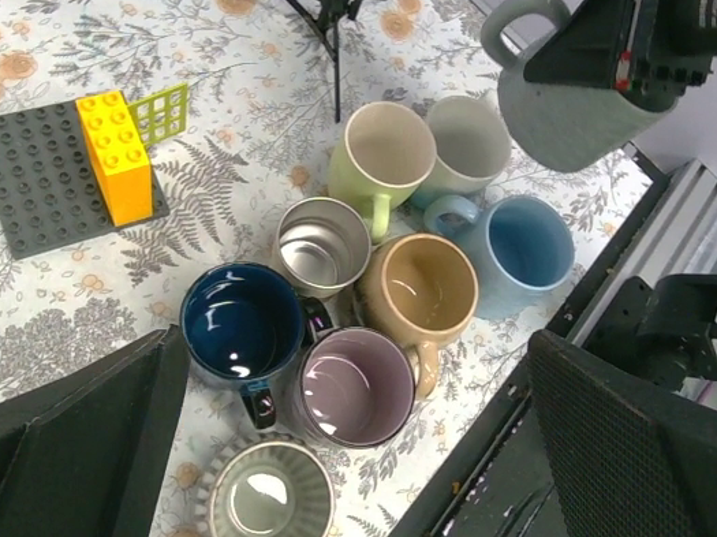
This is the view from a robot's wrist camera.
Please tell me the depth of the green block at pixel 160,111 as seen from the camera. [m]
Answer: Looks like 0.481 m.
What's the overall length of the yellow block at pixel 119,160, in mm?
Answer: Looks like 106 mm.
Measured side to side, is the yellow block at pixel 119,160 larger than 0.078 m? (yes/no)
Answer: No
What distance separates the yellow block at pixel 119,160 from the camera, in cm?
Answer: Its depth is about 41.0 cm.
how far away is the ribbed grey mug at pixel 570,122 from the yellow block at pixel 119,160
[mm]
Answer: 313 mm or so.
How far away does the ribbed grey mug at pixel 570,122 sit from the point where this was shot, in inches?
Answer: It's roughly 15.7 in from the lens.
